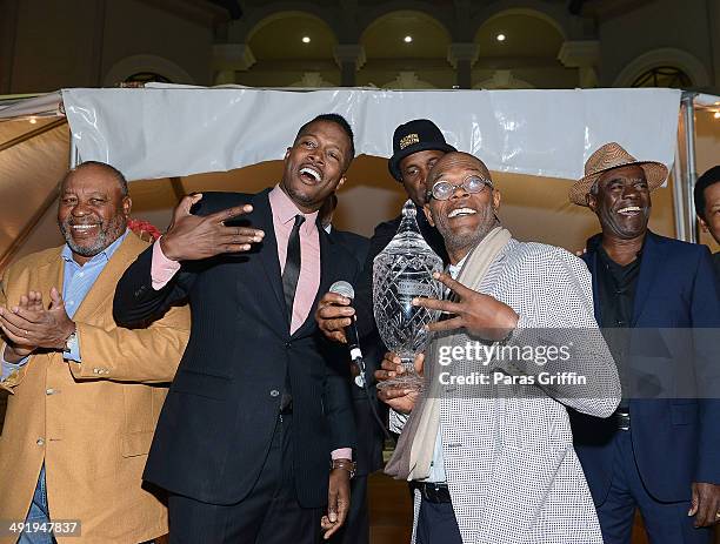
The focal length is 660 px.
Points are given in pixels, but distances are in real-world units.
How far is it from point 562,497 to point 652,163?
222 cm

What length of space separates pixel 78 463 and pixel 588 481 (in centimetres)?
182

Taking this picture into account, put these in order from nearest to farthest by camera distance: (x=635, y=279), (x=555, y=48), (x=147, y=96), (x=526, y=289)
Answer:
(x=526, y=289)
(x=635, y=279)
(x=147, y=96)
(x=555, y=48)

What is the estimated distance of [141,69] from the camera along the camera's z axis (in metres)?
11.6

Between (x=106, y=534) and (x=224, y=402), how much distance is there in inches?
24.0

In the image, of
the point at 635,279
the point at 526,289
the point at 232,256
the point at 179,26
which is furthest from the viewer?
the point at 179,26

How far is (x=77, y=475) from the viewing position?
7.14 ft

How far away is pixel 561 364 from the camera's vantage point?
1532mm

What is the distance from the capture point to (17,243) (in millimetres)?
4215

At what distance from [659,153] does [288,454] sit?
2.53 meters

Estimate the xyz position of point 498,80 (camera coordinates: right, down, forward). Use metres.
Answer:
(3.25, -4.51, 15.45)

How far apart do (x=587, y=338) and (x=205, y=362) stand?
118 centimetres

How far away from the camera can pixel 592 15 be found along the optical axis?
13.0 m

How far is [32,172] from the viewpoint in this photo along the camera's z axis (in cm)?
408

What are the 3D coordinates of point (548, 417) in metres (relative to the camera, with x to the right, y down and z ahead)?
(0.47, 0.36, 1.62)

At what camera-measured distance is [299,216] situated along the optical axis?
7.63 ft

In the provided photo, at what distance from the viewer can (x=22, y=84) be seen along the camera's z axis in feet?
32.6

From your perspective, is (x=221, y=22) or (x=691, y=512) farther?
(x=221, y=22)

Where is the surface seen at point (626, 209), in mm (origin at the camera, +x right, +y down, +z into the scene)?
(1121, -262, 2764)

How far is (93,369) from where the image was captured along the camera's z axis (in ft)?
7.06

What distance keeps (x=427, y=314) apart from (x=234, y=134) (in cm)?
207

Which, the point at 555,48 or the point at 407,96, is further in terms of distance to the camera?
the point at 555,48

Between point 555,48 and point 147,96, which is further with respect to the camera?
point 555,48
